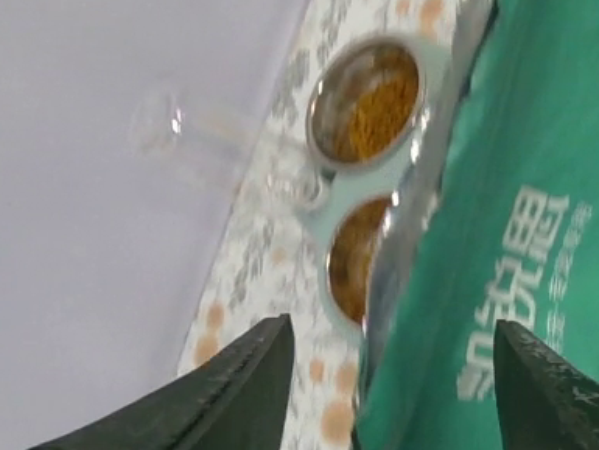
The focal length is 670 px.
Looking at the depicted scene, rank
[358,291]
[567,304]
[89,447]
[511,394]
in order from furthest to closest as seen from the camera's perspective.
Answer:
[358,291], [567,304], [511,394], [89,447]

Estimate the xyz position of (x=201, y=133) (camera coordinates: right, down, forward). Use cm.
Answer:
(-6.8, -6.6, 50.6)

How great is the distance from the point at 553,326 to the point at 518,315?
0.01 meters

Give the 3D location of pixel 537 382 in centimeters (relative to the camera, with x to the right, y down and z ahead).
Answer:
(3.8, 2.5, 10.2)

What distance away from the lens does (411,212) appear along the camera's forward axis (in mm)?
141

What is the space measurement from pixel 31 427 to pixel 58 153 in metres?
0.27

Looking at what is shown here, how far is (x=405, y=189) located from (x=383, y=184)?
417mm

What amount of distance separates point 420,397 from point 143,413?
0.09 meters

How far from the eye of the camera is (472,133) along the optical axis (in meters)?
0.14

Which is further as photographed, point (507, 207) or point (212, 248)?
point (212, 248)

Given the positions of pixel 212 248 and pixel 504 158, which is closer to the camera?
pixel 504 158

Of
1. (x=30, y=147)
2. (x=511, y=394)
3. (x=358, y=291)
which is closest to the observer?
(x=511, y=394)

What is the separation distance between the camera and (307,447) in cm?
60.7

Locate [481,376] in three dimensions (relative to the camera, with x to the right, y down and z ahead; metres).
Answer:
(0.050, 0.042, 0.178)

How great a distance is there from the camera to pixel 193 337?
76.2 cm

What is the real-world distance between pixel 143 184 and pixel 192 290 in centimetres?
13.5

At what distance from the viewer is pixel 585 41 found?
17.1 cm

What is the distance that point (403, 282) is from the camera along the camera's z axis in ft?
0.47

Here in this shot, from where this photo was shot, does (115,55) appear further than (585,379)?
Yes

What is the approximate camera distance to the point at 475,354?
17.5cm

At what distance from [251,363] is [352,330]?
0.43 metres

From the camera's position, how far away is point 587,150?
0.595ft

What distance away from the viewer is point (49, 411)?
2.311 feet
